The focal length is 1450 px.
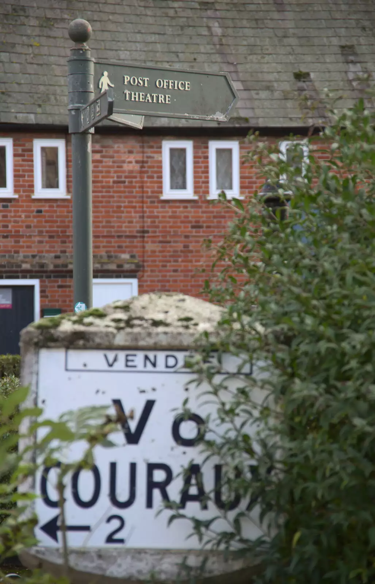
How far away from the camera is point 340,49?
28.9 m

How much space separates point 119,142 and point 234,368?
2233 cm

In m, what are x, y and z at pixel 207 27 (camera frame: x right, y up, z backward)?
(0.39, 5.20, -28.42)

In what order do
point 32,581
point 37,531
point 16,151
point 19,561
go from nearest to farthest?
1. point 32,581
2. point 37,531
3. point 19,561
4. point 16,151

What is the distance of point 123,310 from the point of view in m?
4.79

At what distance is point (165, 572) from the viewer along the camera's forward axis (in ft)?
14.1

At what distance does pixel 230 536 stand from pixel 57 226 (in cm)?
2231

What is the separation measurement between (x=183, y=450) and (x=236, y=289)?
0.77 meters

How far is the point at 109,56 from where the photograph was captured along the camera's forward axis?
89.0 ft

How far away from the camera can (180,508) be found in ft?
14.3

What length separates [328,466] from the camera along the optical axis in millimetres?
3318

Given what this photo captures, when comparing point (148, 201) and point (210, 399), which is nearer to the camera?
point (210, 399)

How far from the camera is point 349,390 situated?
330cm

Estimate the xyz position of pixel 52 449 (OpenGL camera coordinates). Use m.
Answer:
(-0.33, -0.38, -3.50)

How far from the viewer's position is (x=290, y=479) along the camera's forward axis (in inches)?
148

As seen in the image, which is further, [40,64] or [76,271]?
[40,64]

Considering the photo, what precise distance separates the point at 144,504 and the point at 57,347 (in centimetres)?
55

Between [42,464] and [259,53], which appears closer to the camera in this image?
[42,464]

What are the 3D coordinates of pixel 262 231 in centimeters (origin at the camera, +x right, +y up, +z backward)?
(26, 21, -496)

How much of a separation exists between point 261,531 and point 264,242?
3.00 ft

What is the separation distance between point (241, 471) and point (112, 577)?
671mm

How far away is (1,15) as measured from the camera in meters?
26.9

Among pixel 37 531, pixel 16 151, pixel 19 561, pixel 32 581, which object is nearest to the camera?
pixel 32 581
